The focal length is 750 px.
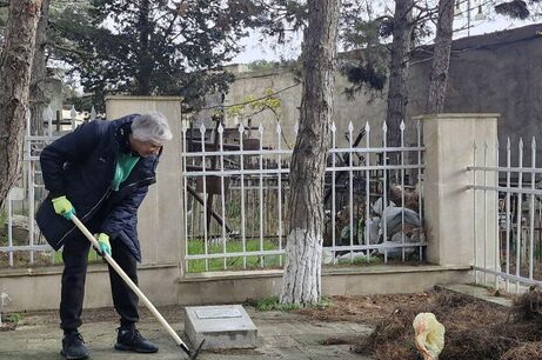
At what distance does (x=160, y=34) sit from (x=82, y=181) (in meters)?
14.5

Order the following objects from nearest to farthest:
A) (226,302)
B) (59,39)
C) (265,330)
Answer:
(265,330) < (226,302) < (59,39)

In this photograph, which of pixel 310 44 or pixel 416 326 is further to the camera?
pixel 310 44

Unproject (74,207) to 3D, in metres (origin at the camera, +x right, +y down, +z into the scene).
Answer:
(-1.38, 0.19, 5.28)

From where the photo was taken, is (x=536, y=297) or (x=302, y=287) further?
(x=302, y=287)

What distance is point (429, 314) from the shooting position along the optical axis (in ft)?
15.2

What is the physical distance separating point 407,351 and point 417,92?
17.0 m

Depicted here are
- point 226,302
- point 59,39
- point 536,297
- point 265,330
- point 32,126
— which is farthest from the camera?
point 59,39

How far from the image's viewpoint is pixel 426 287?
307 inches

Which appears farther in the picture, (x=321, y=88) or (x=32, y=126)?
(x=32, y=126)

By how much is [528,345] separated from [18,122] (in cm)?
427

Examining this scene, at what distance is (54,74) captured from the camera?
2386cm

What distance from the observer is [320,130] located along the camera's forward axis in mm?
6984

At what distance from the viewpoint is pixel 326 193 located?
9970 mm

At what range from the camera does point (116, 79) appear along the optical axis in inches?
763

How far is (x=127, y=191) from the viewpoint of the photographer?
17.9ft

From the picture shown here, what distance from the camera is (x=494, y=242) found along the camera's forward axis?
789 cm

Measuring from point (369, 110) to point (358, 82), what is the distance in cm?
604

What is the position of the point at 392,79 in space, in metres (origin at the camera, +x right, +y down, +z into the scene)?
(2.40, -1.99, 14.90)

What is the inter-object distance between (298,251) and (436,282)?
1731mm

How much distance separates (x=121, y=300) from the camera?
18.2 ft

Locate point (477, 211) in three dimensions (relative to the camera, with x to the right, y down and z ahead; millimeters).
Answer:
(2169, 327, 7852)

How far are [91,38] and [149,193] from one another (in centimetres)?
1286
